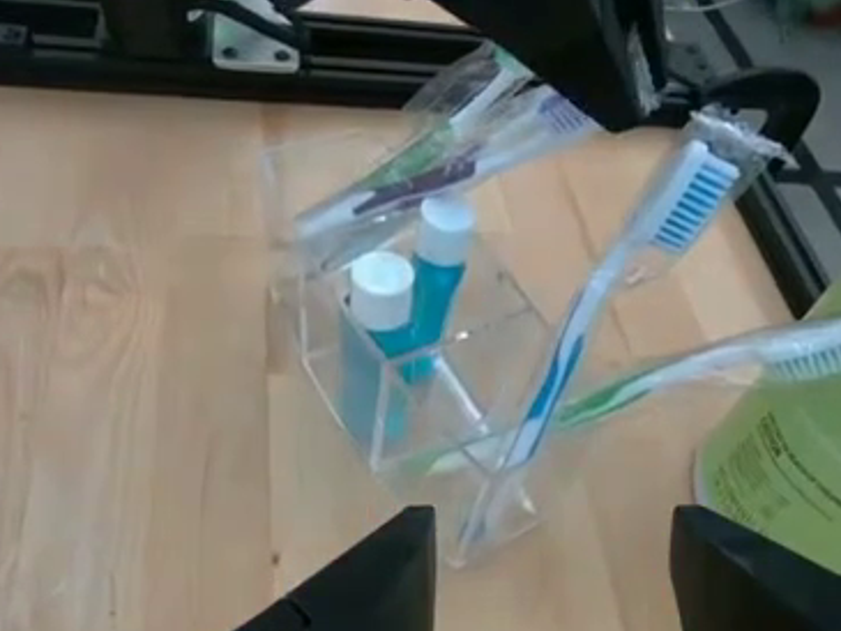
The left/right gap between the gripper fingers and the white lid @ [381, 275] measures 0.047 m to the left.
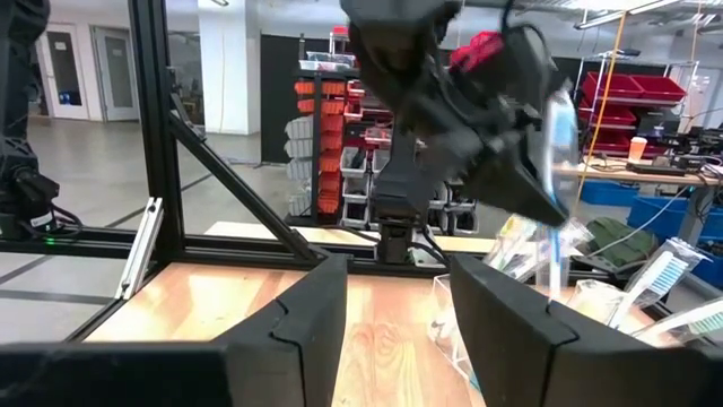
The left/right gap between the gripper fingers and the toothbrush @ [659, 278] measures 0.203 m to the right.
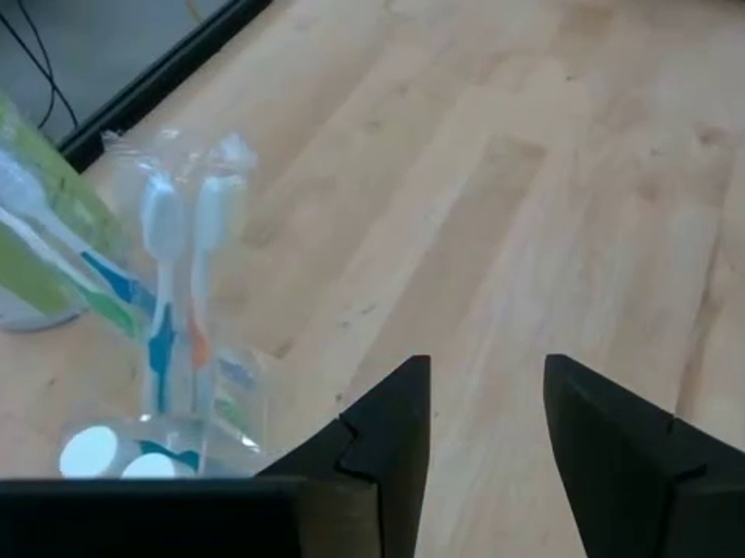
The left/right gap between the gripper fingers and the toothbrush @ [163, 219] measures 0.112 m to the left.
